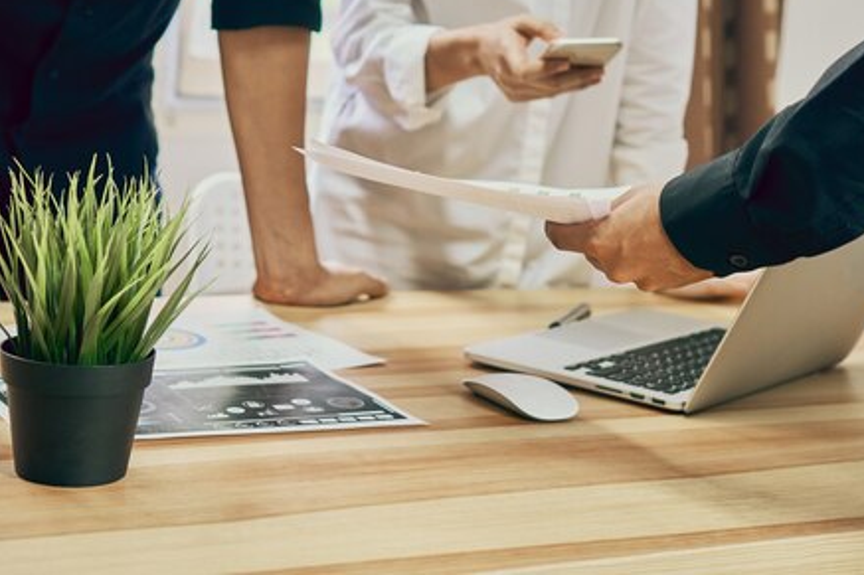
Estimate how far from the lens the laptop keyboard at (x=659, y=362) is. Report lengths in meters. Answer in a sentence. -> That's 1.63 metres.
